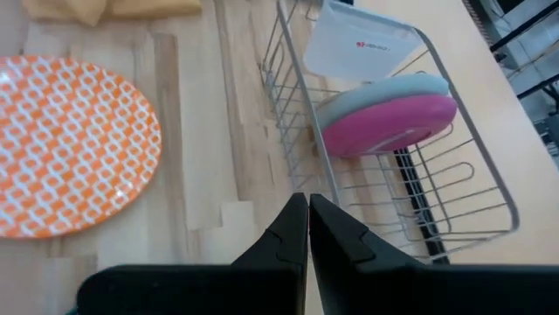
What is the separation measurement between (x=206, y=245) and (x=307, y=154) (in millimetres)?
215

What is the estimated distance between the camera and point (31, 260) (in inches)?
10.47

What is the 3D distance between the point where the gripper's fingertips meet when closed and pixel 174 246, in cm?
27.0

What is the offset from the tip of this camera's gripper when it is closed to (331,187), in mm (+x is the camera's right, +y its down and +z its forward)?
(37, 11, 179)

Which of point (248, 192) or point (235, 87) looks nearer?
point (248, 192)

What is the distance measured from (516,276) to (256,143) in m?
0.41

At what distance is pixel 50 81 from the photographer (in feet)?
1.09

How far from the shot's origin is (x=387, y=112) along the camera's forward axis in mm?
346

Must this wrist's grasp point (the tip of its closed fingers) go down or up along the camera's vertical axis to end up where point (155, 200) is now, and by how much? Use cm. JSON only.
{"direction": "down", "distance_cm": 3.2}

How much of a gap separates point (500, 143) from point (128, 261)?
974mm

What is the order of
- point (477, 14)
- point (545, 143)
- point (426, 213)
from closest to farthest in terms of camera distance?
point (426, 213), point (545, 143), point (477, 14)

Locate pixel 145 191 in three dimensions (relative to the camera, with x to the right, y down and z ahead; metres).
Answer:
(-0.166, 0.039, 0.337)

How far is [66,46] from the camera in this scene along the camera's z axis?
0.37m

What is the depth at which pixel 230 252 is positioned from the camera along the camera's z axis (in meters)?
0.35

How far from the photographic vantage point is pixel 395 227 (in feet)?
1.60

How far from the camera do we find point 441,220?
0.54 meters

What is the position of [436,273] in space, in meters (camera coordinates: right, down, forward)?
(0.019, 0.014, 0.035)

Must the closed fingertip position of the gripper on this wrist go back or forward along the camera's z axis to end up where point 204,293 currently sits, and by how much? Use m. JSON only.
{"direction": "back", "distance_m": 0.074}

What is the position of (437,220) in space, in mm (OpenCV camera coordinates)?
(290, 117, 535)

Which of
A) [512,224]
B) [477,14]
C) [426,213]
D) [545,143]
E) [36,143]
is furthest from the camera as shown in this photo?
[477,14]

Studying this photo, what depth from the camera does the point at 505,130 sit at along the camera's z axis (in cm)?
88.1

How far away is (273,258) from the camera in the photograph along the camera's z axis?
6.0 cm

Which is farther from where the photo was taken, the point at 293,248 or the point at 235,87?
the point at 235,87

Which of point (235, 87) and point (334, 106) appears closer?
point (334, 106)

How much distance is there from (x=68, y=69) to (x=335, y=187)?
1.154ft

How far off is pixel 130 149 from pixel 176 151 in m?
0.06

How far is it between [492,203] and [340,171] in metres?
0.44
